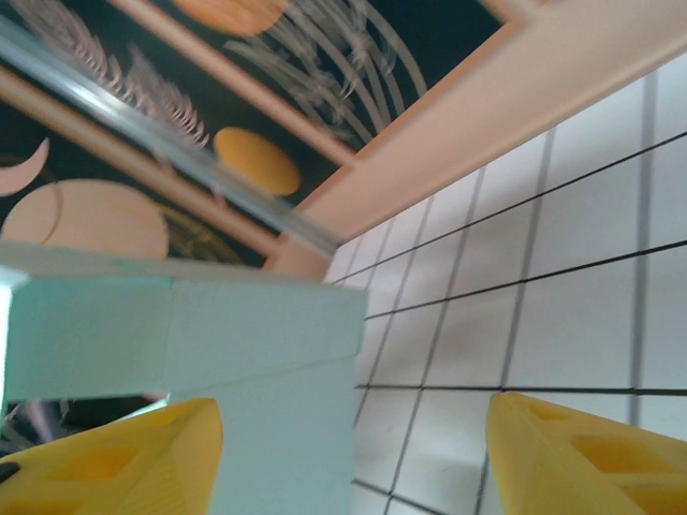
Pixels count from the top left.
Which of these two is further from the camera: the spot at pixel (362, 252), the spot at pixel (388, 148)? Tell me briefly.
The spot at pixel (362, 252) lies farther out.

is the spot at pixel (377, 202) more distant from the lens than the spot at pixel (342, 296)
Return a boolean.
true

i need the depth for the spot at pixel (345, 194)
Tell me briefly.
Roughly 78.6 centimeters.

Tell me which of the spot at pixel (541, 292) and the spot at pixel (412, 201) is more distant from the lens. Tell me briefly.
The spot at pixel (412, 201) is the farther one.

What is the Euclidean distance between the spot at pixel (412, 201) and the spot at pixel (388, 148)? Tell me briefly.
Roughly 9.5 centimeters in a straight line.

